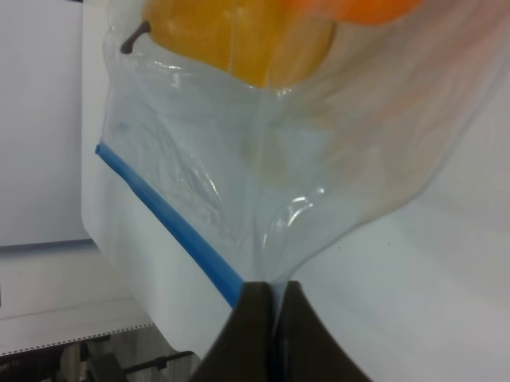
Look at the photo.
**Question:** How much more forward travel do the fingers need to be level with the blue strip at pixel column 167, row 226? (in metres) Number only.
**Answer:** 0.312

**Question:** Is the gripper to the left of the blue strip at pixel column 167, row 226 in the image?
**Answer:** No.

